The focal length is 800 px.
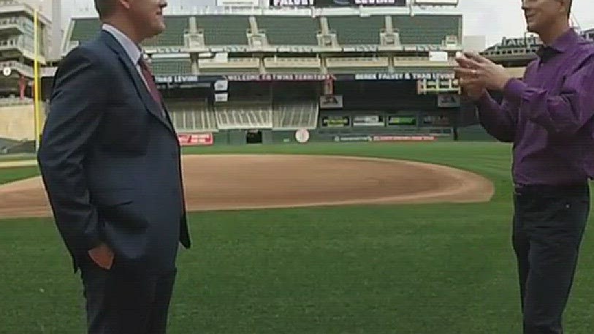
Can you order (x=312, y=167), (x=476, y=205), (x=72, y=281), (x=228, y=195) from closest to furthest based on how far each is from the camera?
(x=72, y=281), (x=476, y=205), (x=228, y=195), (x=312, y=167)

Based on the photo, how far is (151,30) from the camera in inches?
141

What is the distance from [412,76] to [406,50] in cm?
800

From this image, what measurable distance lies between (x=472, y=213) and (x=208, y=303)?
267 inches

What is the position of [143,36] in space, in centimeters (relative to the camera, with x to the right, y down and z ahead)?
(-66, -56, 358)

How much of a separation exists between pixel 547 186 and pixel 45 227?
10074 mm

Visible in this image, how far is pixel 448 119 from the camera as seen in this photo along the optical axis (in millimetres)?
60611

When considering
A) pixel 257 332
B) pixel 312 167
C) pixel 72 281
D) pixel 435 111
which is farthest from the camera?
pixel 435 111

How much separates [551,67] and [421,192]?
12.8 metres

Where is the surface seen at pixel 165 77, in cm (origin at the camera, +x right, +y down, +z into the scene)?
(-953, -642, 6018)

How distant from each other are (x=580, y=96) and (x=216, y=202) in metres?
12.6

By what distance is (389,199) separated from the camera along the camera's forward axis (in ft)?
50.2

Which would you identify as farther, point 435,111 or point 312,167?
point 435,111

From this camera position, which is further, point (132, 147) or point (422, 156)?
point (422, 156)

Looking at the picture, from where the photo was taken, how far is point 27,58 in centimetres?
6755

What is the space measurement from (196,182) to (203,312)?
1404cm

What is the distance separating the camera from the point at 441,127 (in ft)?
196

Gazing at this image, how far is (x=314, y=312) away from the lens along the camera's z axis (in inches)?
247

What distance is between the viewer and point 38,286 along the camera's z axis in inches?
304

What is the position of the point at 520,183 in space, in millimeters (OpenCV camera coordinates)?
(1030, 74, 3637)

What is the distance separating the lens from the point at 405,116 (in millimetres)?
61080

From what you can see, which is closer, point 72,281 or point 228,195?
point 72,281

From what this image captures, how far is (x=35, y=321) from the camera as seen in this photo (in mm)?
6318
